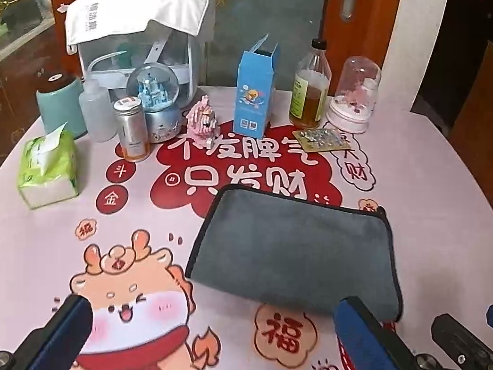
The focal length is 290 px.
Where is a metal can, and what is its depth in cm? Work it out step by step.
Location: (132, 127)
Edges: (117, 131), (146, 126)
Span in the image = √((146 - 117)² + (131 - 126)²) = 29 px
Actual span ≈ 5.0 cm
Distance from the camera = focal length · actual span / span in the image = 290 · 5.0 / 29 = 50.0 cm
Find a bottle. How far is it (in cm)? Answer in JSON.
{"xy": [309, 84], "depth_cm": 51.0}
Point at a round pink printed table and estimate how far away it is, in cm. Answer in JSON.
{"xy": [24, 255], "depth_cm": 38.7}
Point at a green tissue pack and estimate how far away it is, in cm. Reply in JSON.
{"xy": [48, 169], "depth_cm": 41.9}
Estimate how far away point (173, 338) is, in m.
0.324
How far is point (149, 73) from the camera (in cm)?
47.1
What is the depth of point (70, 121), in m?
0.527
